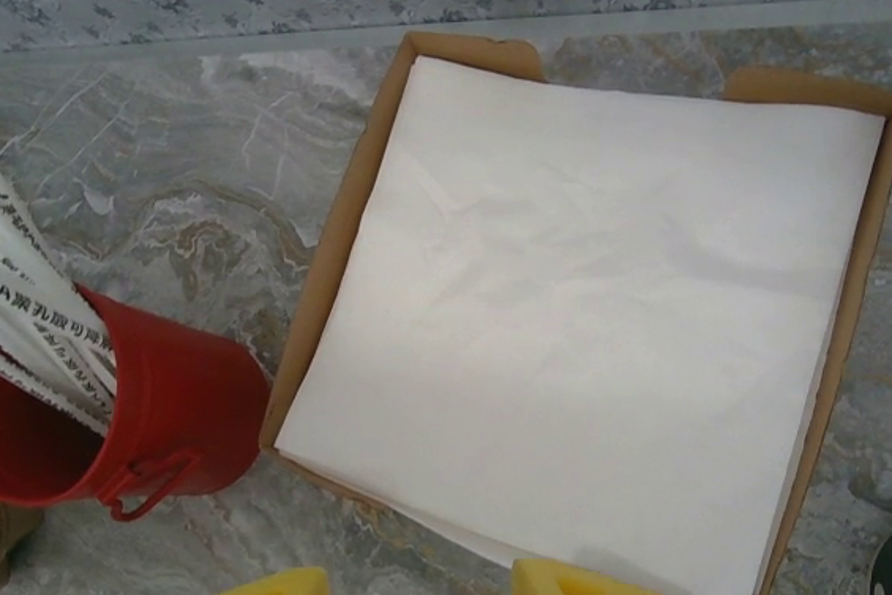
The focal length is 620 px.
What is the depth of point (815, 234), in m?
0.236
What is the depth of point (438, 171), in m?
0.290
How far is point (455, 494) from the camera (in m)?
0.259
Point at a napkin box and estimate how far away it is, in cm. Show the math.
Position in the image: (583, 294)
Endpoints: (325, 227), (843, 368)
Apparent size = sqrt((843 - 325)**2 + (368 - 227)**2) = 537 px
Actual size ~ 21.6 cm
Depth = focal length * actual size / apparent size = 620 * 21.6 / 537 = 24.9 cm
